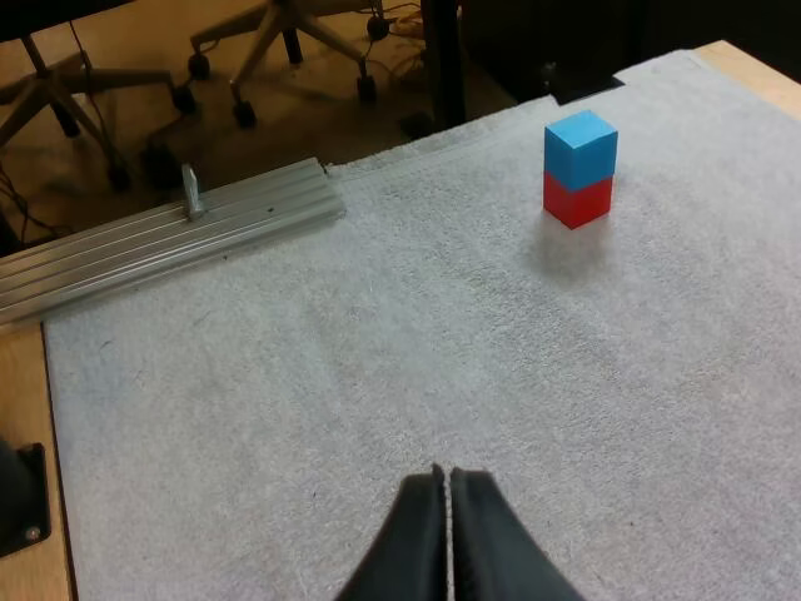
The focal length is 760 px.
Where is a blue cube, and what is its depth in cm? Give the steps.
Position in the image: (580, 143)
Edges: (545, 164), (618, 135)
Apparent span = √((618 − 545)² + (164 − 135)²) = 79 px
Actual span ≈ 5.8 cm
Distance from the camera = focal length × actual span / apparent span = 760 × 5.8 / 79 = 55.8 cm
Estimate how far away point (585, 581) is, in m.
0.409
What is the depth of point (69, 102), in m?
2.008
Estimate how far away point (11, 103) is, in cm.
220.5
